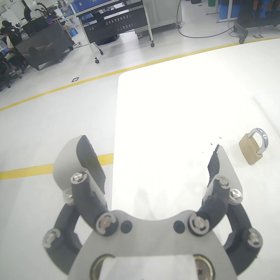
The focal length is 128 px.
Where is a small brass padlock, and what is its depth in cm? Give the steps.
Pixel: (251, 152)
Edge pixels: (247, 133), (262, 156)
Size in pixels = sqrt((262 - 247)^2 + (156 - 133)^2) = 27 px
Physical size: about 4.2 cm
Depth = focal length * physical size / size in pixels = 128 * 4.2 / 27 = 19.9 cm
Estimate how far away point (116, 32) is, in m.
2.075
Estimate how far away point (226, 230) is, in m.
0.175
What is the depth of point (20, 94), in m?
2.390
